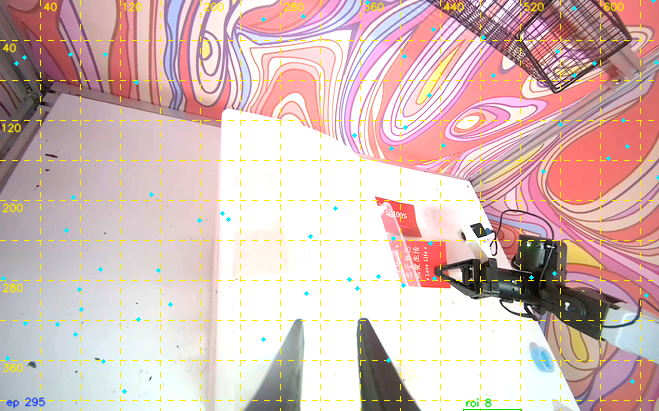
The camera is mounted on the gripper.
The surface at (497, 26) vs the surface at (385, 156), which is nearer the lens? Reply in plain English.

The surface at (497, 26) is nearer.

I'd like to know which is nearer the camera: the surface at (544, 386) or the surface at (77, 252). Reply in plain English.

The nearer one is the surface at (77, 252).

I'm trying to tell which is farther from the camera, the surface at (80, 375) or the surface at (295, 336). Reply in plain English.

My answer is the surface at (80, 375).

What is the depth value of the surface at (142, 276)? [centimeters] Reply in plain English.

It's roughly 32.8 cm from the lens.

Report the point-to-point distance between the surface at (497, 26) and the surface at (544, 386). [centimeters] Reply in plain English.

It comes to 76.4 cm.

